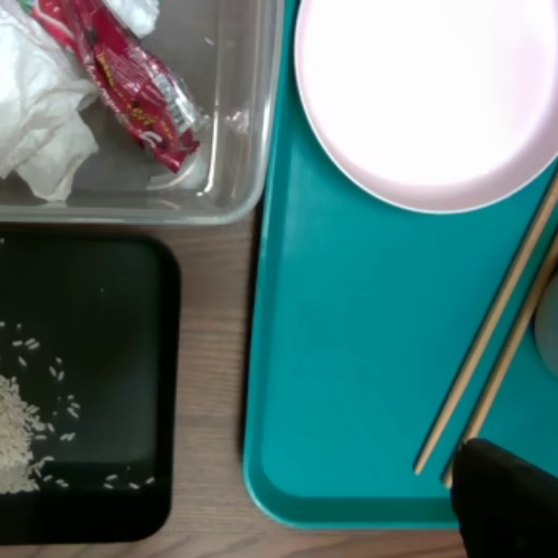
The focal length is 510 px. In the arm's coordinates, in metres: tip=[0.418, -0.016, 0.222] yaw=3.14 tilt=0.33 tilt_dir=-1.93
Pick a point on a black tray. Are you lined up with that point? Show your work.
Black tray: pixel (87, 287)
Spot straight below the gripper: (171, 283)
Gap right in the image ≈ -0.052 m
Gap up in the image ≈ -0.002 m
Image right, in the arm's axes = (cos(yaw), sin(yaw)) = (cos(3.14), sin(3.14)) = (-1.000, 0.002)
Image up, in the arm's axes = (-sin(yaw), cos(yaw)) = (-0.002, -1.000)
Move = gap right × image right + gap up × image up = -0.052 × (-1.000, 0.002) + (-0.002) × (-0.002, -1.000) = (0.052, 0.002) m
New position = tip + move = (0.418, -0.016) + (0.052, 0.002) = (0.470, -0.014) m
Length of the move = √(0.052² + 0.002²) = 0.052 m
Lined up (within 0.02 m)? 0.052 ≥ 0.02, so no
